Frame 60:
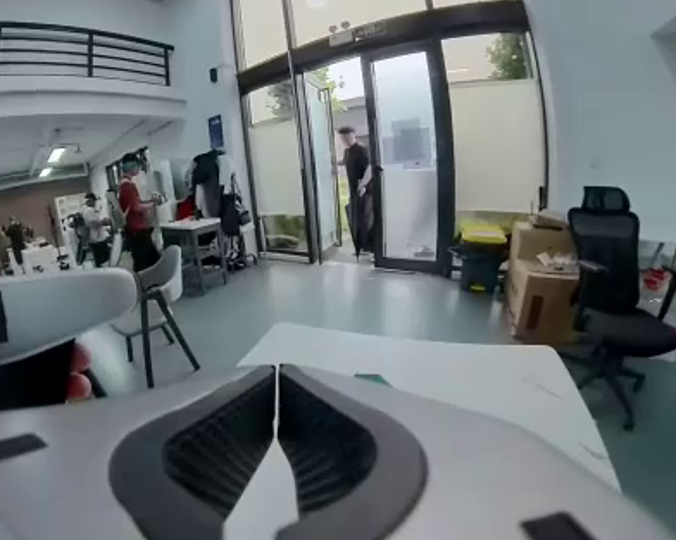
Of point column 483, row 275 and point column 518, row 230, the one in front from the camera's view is point column 518, row 230.
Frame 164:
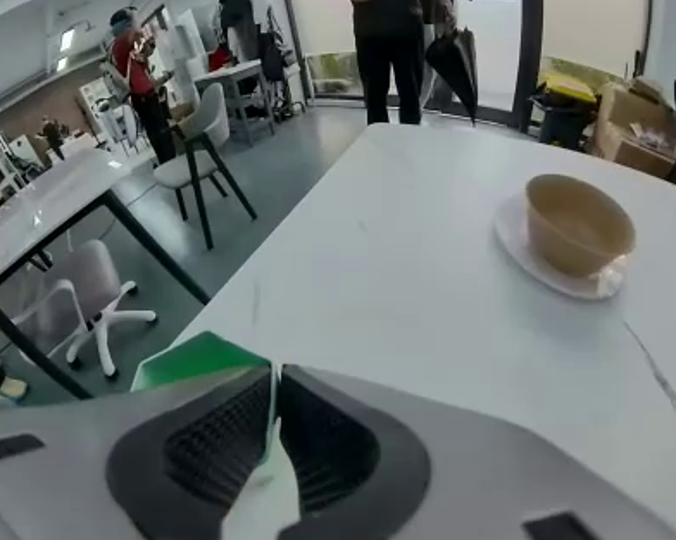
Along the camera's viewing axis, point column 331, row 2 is 6.6 ft out.
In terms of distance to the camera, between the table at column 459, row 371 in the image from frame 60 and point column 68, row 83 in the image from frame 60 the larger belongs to point column 68, row 83 in the image from frame 60.
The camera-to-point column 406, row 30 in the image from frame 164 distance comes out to 3.9 ft.
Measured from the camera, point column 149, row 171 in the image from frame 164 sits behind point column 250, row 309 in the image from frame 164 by 7.0 ft.
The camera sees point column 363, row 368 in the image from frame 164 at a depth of 0.6 ft.
